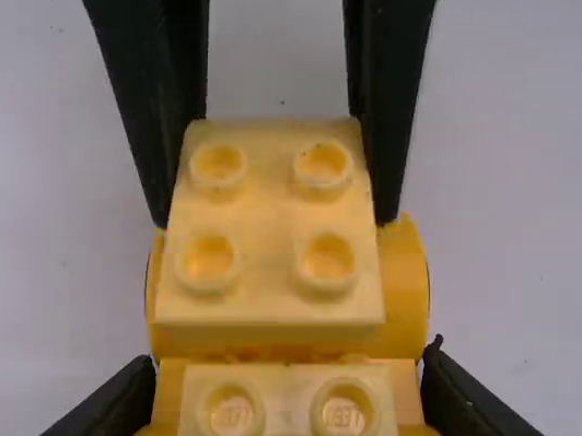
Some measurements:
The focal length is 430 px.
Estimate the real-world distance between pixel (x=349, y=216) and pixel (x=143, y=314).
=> Somewhere around 0.070 m.
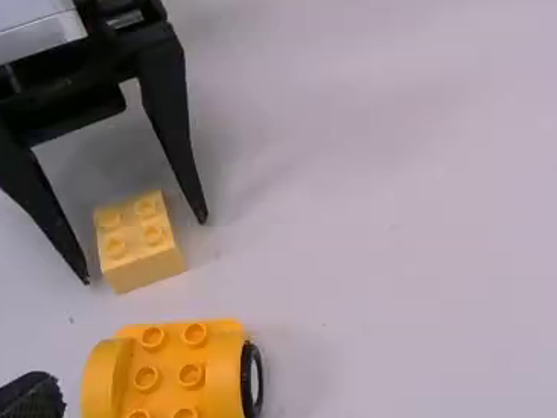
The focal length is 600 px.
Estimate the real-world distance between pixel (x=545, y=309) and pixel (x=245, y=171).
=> Somewhere around 0.158 m.
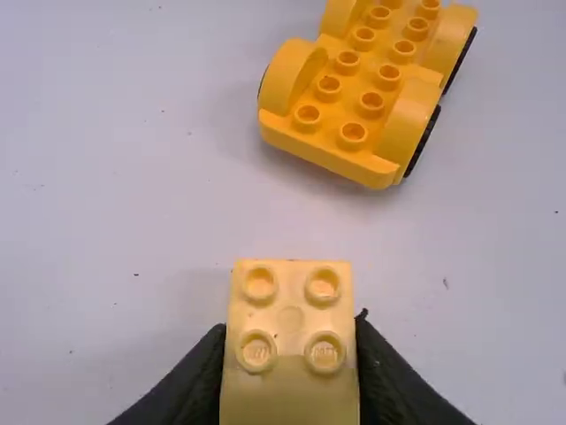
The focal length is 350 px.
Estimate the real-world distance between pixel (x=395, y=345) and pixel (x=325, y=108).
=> Somewhere around 0.080 m.
